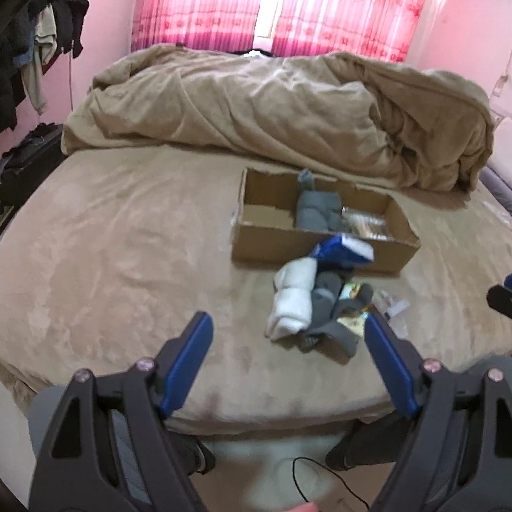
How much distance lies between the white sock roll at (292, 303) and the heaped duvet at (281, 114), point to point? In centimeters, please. 39.9 cm.
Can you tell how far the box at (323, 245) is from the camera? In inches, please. 10.8 in.
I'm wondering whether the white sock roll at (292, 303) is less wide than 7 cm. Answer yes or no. Yes.
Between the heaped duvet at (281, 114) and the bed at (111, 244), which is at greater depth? The heaped duvet.
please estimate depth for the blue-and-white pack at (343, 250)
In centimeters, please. 25.6 cm.
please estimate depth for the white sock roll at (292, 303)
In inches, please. 9.6 in.
